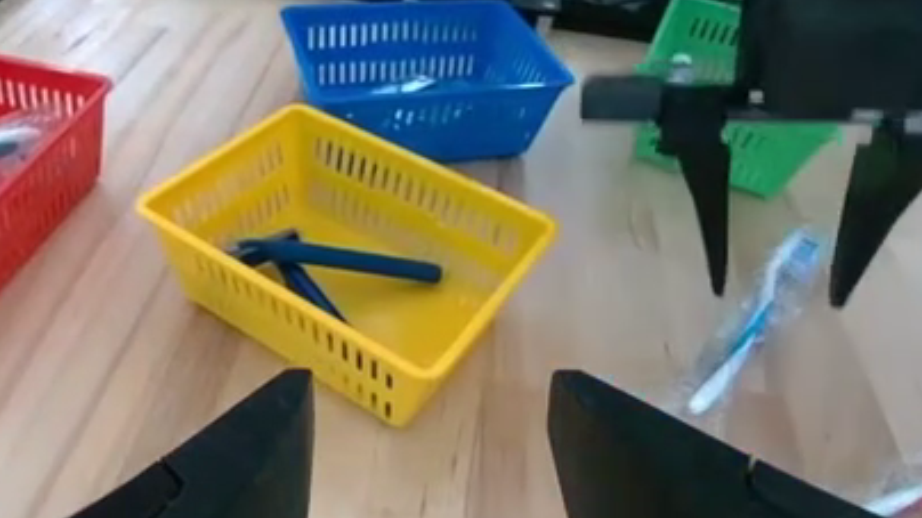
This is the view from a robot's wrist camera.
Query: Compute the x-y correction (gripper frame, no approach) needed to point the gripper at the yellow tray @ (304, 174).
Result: 4.5 cm left, 2.5 cm down
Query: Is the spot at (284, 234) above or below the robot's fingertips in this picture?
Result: above
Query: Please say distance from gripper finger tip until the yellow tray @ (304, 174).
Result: 29.5 cm
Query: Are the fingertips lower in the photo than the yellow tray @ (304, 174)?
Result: yes
